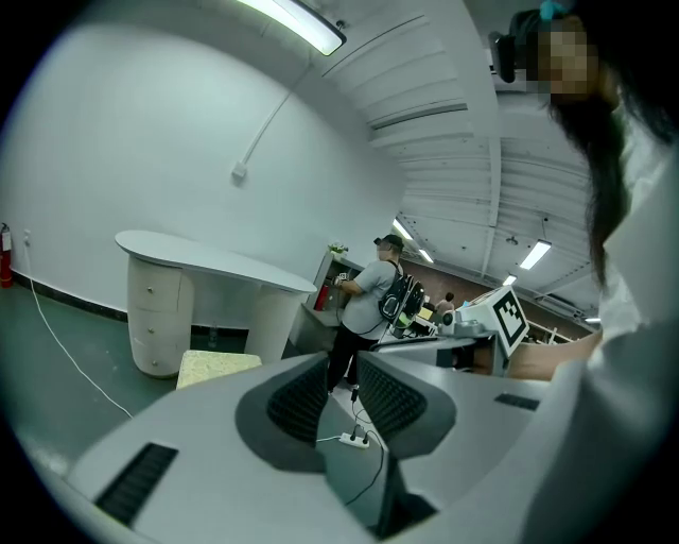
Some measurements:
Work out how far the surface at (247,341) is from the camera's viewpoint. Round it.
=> 99 cm
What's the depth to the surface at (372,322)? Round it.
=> 123 cm
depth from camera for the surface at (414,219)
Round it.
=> 351 cm
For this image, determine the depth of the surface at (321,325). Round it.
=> 149 cm
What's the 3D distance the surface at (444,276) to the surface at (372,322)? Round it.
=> 427 cm
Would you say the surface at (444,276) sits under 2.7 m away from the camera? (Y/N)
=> N
